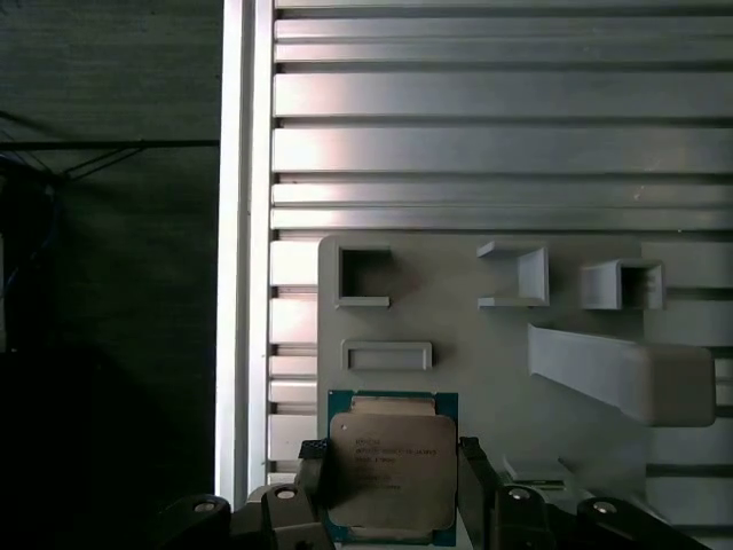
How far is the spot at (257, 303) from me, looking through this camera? The depth of the spot at (257, 303) is 31.5 centimetres.
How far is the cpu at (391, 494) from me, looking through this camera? The depth of the cpu at (391, 494) is 15.1 centimetres.
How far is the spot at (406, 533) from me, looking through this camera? The depth of the spot at (406, 533) is 15.1 centimetres.
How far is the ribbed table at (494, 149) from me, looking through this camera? The depth of the ribbed table at (494, 149) is 31.5 centimetres.
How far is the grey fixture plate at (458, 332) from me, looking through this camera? The depth of the grey fixture plate at (458, 332) is 30.4 centimetres.
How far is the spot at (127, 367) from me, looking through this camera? The depth of the spot at (127, 367) is 115.8 centimetres.
